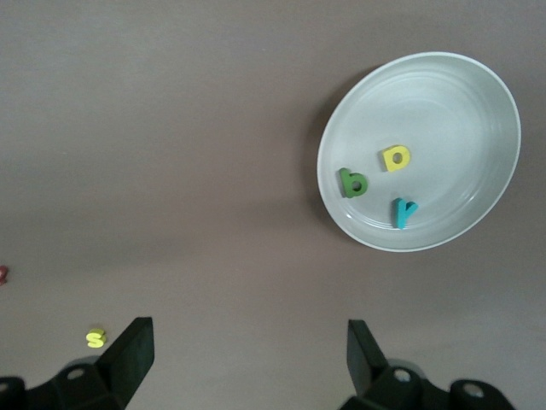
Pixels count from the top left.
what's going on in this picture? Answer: a robot gripper's dark fingers are over a plain greyish surface with a pale round dish holding a few colourful letters, and a couple more small colourful pieces lie outside it.
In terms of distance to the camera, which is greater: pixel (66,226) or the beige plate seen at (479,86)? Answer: pixel (66,226)
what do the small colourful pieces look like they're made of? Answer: probably plastic or foam
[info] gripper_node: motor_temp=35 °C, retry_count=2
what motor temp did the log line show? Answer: the log line showed a motor temp of 35 °c.
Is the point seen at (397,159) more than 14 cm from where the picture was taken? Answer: Yes.
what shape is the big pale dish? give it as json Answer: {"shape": "round"}
